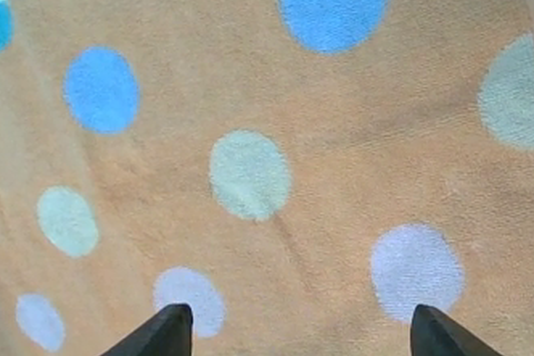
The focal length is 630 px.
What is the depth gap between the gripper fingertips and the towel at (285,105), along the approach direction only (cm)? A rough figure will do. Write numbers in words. Fourteen centimetres.
